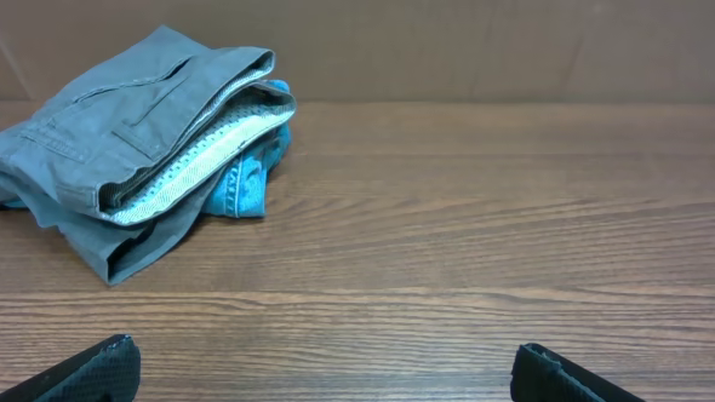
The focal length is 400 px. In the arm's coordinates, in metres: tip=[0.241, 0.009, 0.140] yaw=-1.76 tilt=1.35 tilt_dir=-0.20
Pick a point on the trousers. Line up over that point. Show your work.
Trousers: pixel (121, 109)
Where the gripper would land: below the picture
Error right in the picture ~ -0.182 m
Error up in the picture ~ 0.278 m
Picture right, in the arm's axes = (cos(yaw), sin(yaw)) = (cos(-1.76), sin(-1.76)) = (-0.188, -0.982)
Picture up, in the arm's axes = (-sin(yaw), cos(yaw)) = (0.982, -0.188)
Move = error right * picture right + error up * picture up = -0.182 * (-0.188, -0.982) + 0.278 * (0.982, -0.188) = (0.307, 0.126) m
New position = tip + move = (0.241, 0.009) + (0.307, 0.126) = (0.548, 0.135) m
Distance to move = sqrt(0.307**2 + 0.126**2) = 0.332 m
Lined up to begin with (within 0.02 m)? 0.332 >= 0.02, so no
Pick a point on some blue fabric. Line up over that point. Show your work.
Blue fabric: pixel (242, 188)
Where the gripper would land: below the picture
Error right in the picture ~ -0.076 m
Error up in the picture ~ 0.249 m
Picture right, in the arm's axes = (cos(yaw), sin(yaw)) = (cos(-1.76), sin(-1.76)) = (-0.188, -0.982)
Picture up, in the arm's axes = (-sin(yaw), cos(yaw)) = (0.982, -0.188)
Move = error right * picture right + error up * picture up = -0.076 * (-0.188, -0.982) + 0.249 * (0.982, -0.188) = (0.259, 0.028) m
New position = tip + move = (0.241, 0.009) + (0.259, 0.028) = (0.500, 0.037) m
Distance to move = sqrt(0.259**2 + 0.028**2) = 0.261 m
Lined up to begin with (within 0.02 m)? 0.261 >= 0.02, so no
